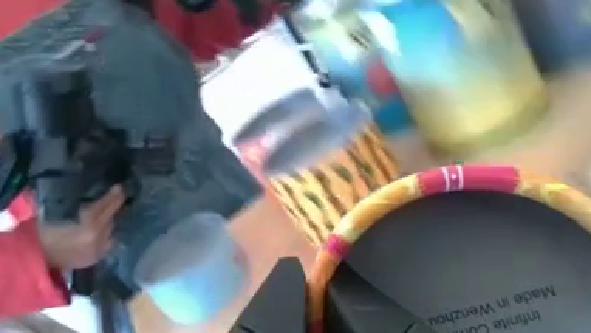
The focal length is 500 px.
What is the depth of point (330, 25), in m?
0.302
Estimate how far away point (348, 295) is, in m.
0.085
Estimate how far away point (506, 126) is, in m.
0.258
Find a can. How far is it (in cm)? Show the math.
Location: (437, 14)
Edges: (386, 61), (512, 11)
Apparent span = sqrt((512 - 386)^2 + (61 - 11)^2) = 136 px
Actual span ≈ 6.6 cm
Depth = focal length * actual span / apparent span = 500 * 6.6 / 136 = 24.3 cm
